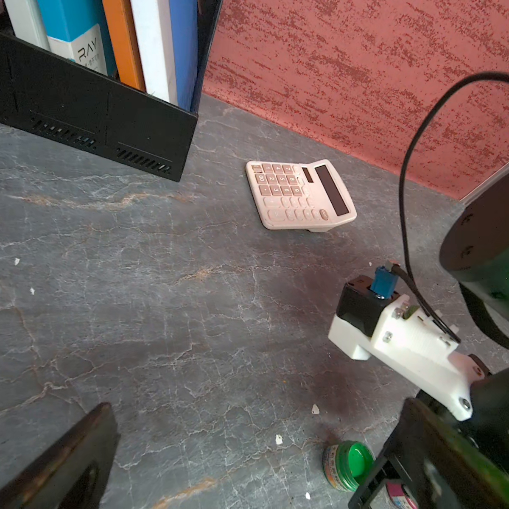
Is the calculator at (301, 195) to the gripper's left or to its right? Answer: right
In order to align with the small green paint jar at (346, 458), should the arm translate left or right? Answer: right
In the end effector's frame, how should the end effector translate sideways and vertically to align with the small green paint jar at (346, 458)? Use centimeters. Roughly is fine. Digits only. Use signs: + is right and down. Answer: 7, 16
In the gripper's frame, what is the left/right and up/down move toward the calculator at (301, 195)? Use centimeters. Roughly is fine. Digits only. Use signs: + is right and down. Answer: 6, 3
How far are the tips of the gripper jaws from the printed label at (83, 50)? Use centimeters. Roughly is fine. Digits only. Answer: 33
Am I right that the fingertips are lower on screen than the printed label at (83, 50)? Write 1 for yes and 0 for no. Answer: 1
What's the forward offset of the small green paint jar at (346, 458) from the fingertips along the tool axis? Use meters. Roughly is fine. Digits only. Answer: 0.07
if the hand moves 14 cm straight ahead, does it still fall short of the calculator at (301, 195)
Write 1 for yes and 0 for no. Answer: 1
